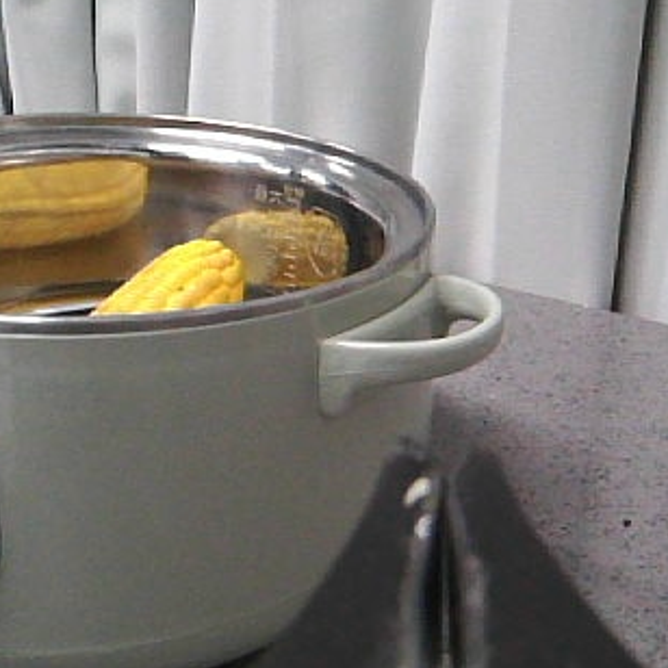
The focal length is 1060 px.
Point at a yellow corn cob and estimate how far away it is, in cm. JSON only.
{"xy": [37, 204], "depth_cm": 46.9}
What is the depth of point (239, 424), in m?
0.304
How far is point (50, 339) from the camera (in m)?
0.277
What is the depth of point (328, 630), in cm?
8.0
